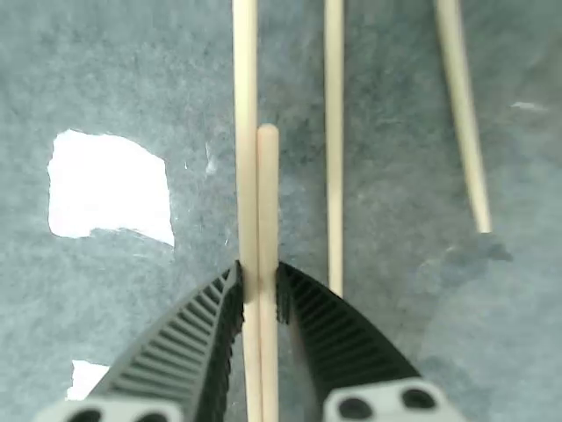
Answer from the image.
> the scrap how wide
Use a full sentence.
The scrap measures 0.046 metres across.
